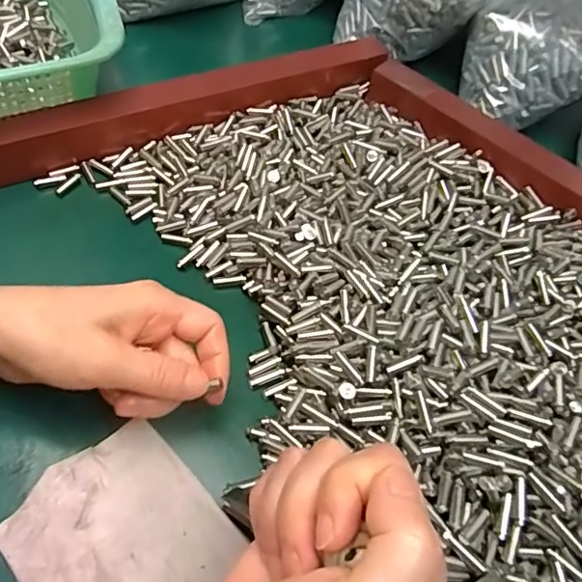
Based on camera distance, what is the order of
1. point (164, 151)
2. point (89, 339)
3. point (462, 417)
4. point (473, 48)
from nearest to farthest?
1. point (89, 339)
2. point (462, 417)
3. point (164, 151)
4. point (473, 48)

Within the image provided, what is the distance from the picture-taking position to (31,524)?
0.254 metres

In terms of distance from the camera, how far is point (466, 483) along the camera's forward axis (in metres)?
0.285

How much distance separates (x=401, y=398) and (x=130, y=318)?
0.489 ft

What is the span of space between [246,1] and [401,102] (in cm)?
19.9

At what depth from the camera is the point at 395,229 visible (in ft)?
1.249

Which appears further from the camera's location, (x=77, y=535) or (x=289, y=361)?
(x=289, y=361)

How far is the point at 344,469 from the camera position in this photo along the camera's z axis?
0.191m

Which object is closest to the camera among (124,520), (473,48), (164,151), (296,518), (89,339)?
(296,518)

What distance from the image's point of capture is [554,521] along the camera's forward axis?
282 millimetres

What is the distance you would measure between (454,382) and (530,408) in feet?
0.132

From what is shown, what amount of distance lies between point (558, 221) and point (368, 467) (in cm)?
28.0

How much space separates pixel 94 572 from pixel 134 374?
90 mm

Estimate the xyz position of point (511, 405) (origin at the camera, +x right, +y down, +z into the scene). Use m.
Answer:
(0.113, 0.057, 0.301)

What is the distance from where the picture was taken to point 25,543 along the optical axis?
251 millimetres

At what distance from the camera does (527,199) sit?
15.89 inches

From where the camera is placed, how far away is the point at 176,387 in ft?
0.831

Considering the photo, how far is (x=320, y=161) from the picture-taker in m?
0.398

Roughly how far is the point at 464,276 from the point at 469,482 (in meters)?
0.127

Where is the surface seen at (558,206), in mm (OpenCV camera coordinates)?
(188, -63, 397)

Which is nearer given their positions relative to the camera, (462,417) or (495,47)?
(462,417)

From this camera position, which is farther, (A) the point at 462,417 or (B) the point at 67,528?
(A) the point at 462,417

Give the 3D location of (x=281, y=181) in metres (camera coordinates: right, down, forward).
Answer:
(-0.008, -0.079, 0.376)
